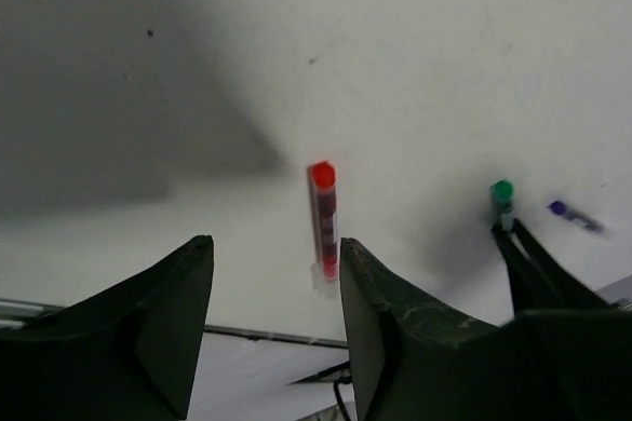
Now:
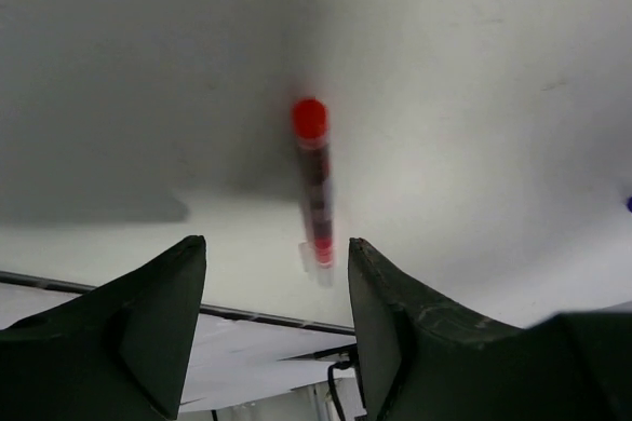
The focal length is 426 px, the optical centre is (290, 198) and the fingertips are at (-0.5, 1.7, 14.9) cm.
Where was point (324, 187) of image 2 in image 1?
[333, 218]
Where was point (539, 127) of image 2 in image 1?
[471, 163]
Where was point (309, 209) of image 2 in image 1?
[320, 236]
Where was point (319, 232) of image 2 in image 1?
[327, 252]
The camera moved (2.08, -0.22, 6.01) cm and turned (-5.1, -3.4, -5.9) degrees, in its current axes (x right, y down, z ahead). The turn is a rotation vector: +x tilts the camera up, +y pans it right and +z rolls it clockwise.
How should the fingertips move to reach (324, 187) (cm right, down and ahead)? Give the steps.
Match in image 1: (333, 218)
Lens distortion: small
With the camera's turn undone = (333, 218) rotated by (5.1, 3.4, 5.9) degrees = (358, 186)
Shift in x = 358 − 324 = 34 px
Pixels from centre = 358 − 290 = 68 px
Depth = (focal length × move right − pixels from centre × move ahead) ÷ shift = (426 × 2.08 − 68 × 6.01) ÷ 34 = (886.08 − 408.68) ÷ 34 = 477.4 ÷ 34 = 14.0 cm
Right of the camera = (x − centre x) × depth ÷ focal length = (324 − 290) × 14.0 ÷ 426 = 1.1 cm
Down from the camera = (y − centre y) × depth ÷ focal length = (187 − 198) × 14.0 ÷ 426 = -0.4 cm
From the fingertips = (right, down, depth) − fingertips = (1.1, -0.4, 14.0) − (-0.5, 1.7, 14.9) = (1.6, -2.1, -0.9) cm
Would the fingertips close on that exact spot? no
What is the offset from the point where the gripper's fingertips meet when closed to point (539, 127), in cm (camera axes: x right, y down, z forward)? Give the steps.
Match in image 1: (471, 163)
Lens distortion: small
With the camera's turn undone = (471, 163) rotated by (5.1, 3.4, 5.9) degrees = (508, 144)
Shift in x = 508 − 539 = -31 px
Pixels from centre = 508 − 290 = 218 px
Depth = (focal length × move right − pixels from centre × move ahead) ÷ shift = (426 × 2.08 − 218 × 6.01) ÷ (-31) = (886.08 − 1310.18) ÷ (-31) = -424.1 ÷ (-31) = 13.7 cm
Right of the camera = (x − centre x) × depth ÷ focal length = (539 − 290) × 13.7 ÷ 426 = 8.0 cm
Down from the camera = (y − centre y) × depth ÷ focal length = (127 − 198) × 13.7 ÷ 426 = -2.3 cm
From the fingertips = (right, down, depth) − fingertips = (8.0, -2.3, 13.7) − (-0.5, 1.7, 14.9) = (8.5, -4.0, -1.2) cm
Would the fingertips close on that exact spot? no
